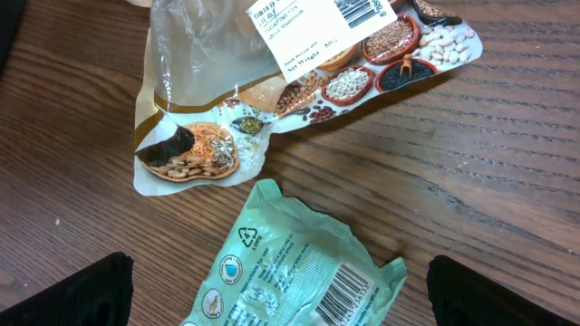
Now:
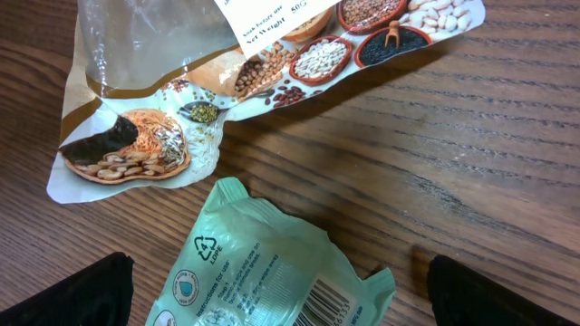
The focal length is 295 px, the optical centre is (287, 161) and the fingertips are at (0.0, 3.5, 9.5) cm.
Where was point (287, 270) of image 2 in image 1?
[317, 256]
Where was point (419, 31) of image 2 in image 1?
[427, 63]
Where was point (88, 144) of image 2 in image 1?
[156, 149]
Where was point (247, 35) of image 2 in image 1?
[288, 64]
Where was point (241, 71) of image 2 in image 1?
[283, 92]
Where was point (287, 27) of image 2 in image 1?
[321, 59]
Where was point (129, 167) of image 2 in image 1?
[191, 169]
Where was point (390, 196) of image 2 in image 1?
[402, 197]
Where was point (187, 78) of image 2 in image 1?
[238, 97]
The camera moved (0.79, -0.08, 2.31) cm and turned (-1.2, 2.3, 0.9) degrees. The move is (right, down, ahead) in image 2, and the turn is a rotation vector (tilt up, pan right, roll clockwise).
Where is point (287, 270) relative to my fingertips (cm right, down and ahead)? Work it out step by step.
Match in image 1: (317, 256)
Lens distortion: small
Without the rotation = (317, 256) rotated by (1.2, -2.3, -0.9) degrees = (306, 249)
Shift in y = 249 - 270 = -21 px
Pixels from centre = 249 - 161 = 88 px
Depth = (focal length × move down - pixels from centre × move ahead) / shift = (295 × (-0.08) - 88 × 2.31) / (-21) = (-23.6 - 203.28) / (-21) = -226.88 / (-21) = 10.8 cm
Right of the camera = (x - centre x) × depth / focal length = (287 - 287) × 10.8 / 295 = 0.0 cm
Down from the camera = (y - centre y) × depth / focal length = (270 - 161) × 10.8 / 295 = 4.0 cm
Offset = (right, down, depth) - fingertips = (0.0, 4.0, 10.8) - (0.0, 3.5, 9.5) = (0.0, 0.5, 1.3) cm
If I closed now, would that point be between the fingertips? maybe
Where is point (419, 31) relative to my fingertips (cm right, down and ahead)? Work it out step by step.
Match in image 1: (427, 63)
Lens distortion: small
Without the rotation = (427, 63) rotated by (1.2, -2.3, -0.9) degrees = (412, 56)
Shift in y = 56 - 31 = 25 px
Pixels from centre = 56 - 161 = -105 px
Depth = (focal length × move down - pixels from centre × move ahead) / shift = (295 × (-0.08) - (-105) × 2.31) / 25 = (-23.6 - (-242.55)) / 25 = 218.95 / 25 = 8.8 cm
Right of the camera = (x - centre x) × depth / focal length = (419 - 287) × 8.8 / 295 = 3.9 cm
Down from the camera = (y - centre y) × depth / focal length = (31 - 161) × 8.8 / 295 = -3.9 cm
Offset = (right, down, depth) - fingertips = (3.9, -3.9, 8.8) - (0.0, 3.5, 9.5) = (3.9, -7.4, -0.7) cm
If I closed now, would that point be between the fingertips? no
